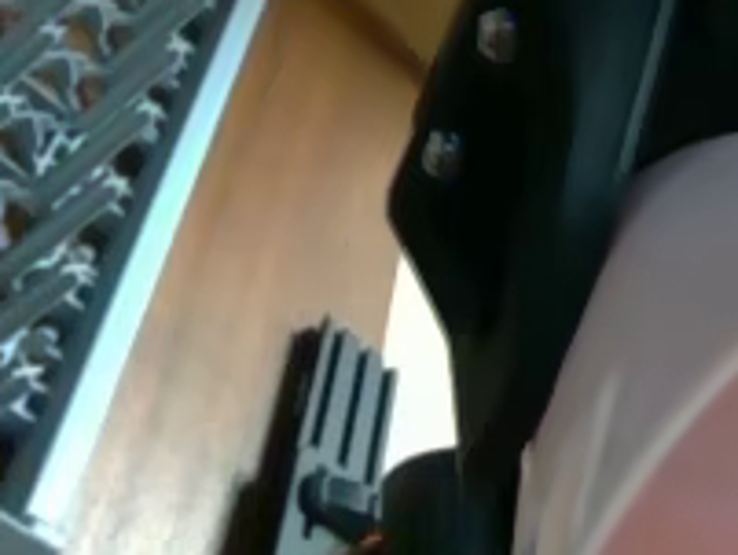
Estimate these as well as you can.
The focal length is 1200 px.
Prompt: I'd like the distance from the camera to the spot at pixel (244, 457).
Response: The depth is 0.623 m.

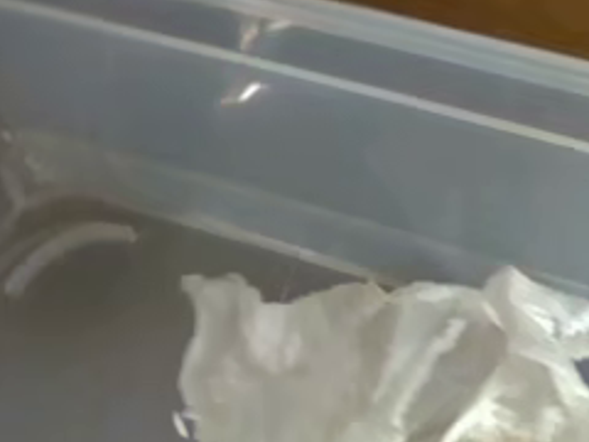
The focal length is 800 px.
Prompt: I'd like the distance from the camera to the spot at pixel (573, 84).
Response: The depth is 0.136 m.

